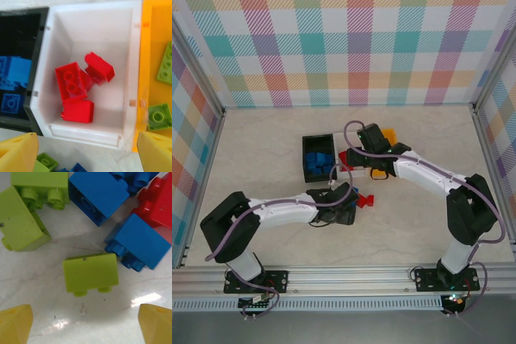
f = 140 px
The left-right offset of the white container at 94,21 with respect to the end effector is 1.1 cm right.
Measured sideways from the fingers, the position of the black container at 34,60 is 6.8 cm left.
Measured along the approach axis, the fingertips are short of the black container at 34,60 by 11.0 cm.
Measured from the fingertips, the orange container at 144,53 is 11.0 cm away.
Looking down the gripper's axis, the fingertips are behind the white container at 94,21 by 15.2 cm.
